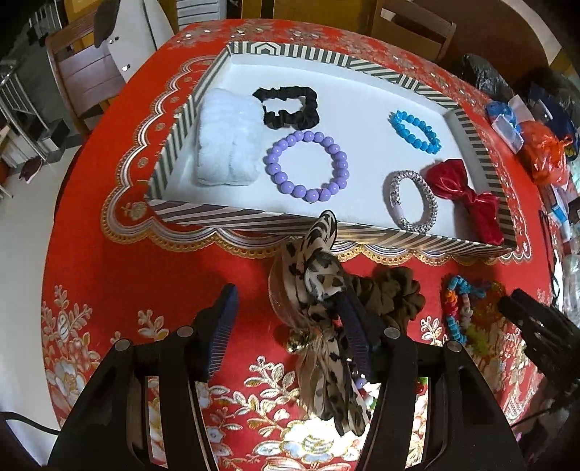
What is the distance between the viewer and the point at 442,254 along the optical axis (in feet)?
0.54

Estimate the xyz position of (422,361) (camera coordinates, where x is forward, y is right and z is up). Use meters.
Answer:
(0.063, 0.051, -0.047)

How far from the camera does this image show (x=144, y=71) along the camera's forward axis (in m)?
0.21

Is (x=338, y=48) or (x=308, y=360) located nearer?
(x=308, y=360)

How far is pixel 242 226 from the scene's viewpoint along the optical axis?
0.451ft

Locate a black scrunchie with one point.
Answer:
[290,107]

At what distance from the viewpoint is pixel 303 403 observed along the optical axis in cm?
11.5

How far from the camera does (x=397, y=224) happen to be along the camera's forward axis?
0.532 ft

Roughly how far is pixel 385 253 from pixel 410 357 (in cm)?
10.5

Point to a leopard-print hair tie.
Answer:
(319, 275)

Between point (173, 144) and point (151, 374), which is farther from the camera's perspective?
point (173, 144)

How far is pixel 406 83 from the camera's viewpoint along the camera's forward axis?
0.21 meters

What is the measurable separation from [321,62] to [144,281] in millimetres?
290

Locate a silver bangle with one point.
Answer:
[413, 199]

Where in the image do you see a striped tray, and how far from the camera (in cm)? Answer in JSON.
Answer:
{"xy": [253, 217], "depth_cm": 12.1}

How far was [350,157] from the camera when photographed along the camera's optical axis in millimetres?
178

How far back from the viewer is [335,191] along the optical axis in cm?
16.2

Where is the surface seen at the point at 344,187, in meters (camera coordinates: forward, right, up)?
(0.165, 0.044, 0.038)

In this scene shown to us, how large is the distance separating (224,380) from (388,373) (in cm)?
10.3

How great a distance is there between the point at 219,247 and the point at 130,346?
8.9cm

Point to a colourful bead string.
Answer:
(460, 308)

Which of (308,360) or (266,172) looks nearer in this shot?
(308,360)

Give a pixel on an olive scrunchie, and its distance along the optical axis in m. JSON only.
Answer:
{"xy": [392, 294], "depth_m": 0.131}
